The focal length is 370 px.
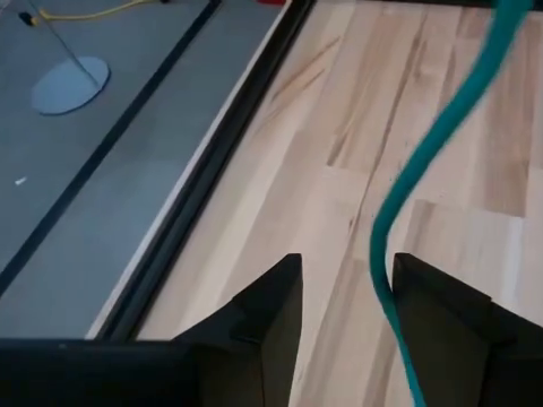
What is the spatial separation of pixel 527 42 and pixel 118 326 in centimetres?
48.8

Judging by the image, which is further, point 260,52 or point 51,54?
point 51,54

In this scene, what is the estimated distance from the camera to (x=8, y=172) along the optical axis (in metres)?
1.67

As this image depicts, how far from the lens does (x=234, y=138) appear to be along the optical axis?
0.38m

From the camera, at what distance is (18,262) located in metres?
1.41

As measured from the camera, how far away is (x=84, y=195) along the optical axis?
1.51m

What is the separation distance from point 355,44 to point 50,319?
4.275ft

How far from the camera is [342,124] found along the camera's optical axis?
370 millimetres

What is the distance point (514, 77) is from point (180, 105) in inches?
59.00

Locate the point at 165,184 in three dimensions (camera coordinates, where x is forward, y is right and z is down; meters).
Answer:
(1.452, -0.404, -0.072)

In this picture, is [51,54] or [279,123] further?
[51,54]

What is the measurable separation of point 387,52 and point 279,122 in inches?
6.03

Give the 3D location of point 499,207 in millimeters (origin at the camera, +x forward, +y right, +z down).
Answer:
(288, 190, 3)

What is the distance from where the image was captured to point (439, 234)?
0.949 ft

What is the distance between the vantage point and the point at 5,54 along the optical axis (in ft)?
7.20

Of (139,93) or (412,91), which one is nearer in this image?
(412,91)

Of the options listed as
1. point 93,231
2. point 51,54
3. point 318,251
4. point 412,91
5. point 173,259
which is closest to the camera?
point 318,251

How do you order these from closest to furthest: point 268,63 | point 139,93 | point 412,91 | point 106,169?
point 412,91 < point 268,63 < point 106,169 < point 139,93

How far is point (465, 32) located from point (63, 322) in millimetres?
1360

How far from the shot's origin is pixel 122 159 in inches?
61.81

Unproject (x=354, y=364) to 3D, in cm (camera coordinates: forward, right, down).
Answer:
(25.6, 6.0, 11.6)

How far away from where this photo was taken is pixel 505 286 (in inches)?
10.12

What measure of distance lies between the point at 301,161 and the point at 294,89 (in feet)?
0.33
